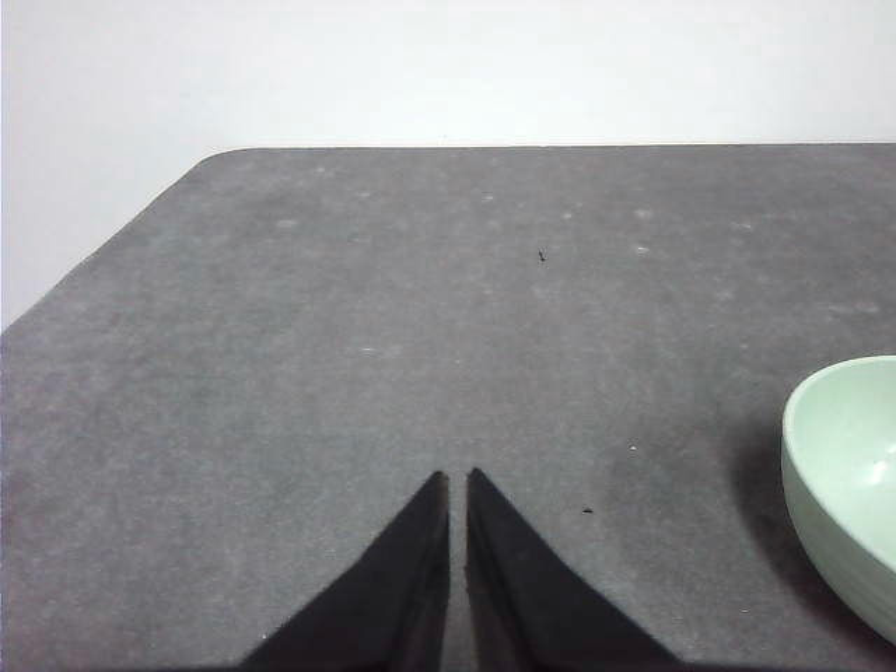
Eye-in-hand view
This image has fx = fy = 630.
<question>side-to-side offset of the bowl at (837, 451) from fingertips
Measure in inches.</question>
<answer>6.2 in right</answer>
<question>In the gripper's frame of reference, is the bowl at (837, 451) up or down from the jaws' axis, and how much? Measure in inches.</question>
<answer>2.7 in down</answer>
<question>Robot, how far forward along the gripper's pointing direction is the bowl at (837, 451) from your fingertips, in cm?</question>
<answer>12.8 cm</answer>
